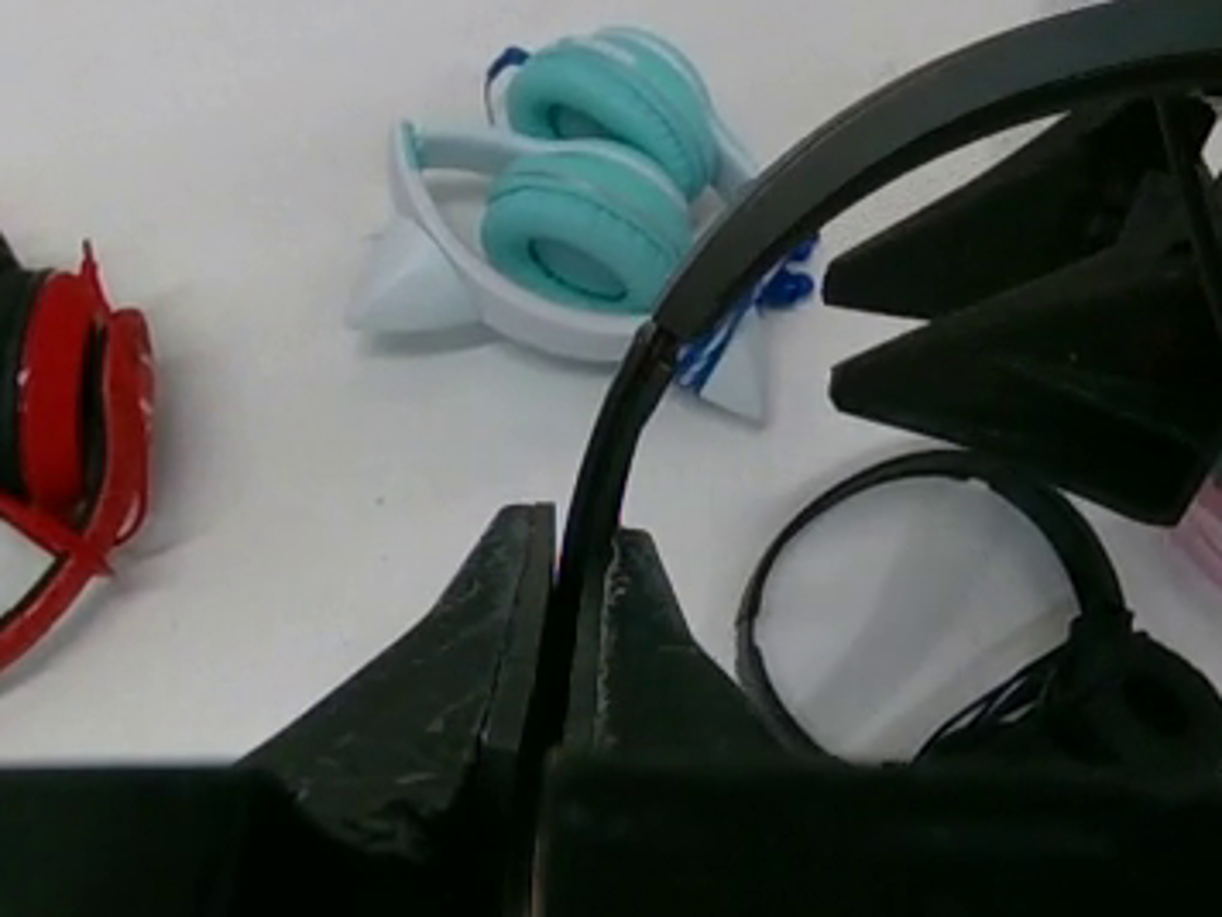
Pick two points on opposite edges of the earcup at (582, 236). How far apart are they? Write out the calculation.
Physical span ~ 6.2 cm
Edges: (555, 301), (615, 162)
Span in pixels = sqrt((615 - 555)**2 + (301 - 162)**2) = 151 px
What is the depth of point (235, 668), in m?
0.487
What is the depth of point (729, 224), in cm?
12.5
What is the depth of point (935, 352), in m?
0.293
